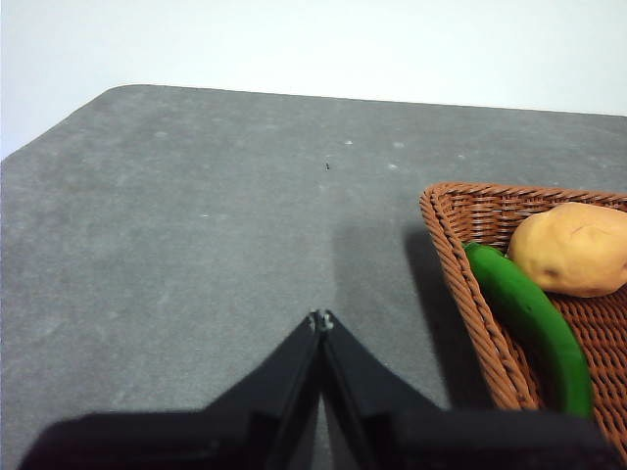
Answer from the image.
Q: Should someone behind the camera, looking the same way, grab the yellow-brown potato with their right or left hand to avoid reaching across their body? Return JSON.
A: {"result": "right"}
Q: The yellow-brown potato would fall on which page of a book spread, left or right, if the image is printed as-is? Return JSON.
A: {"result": "right"}
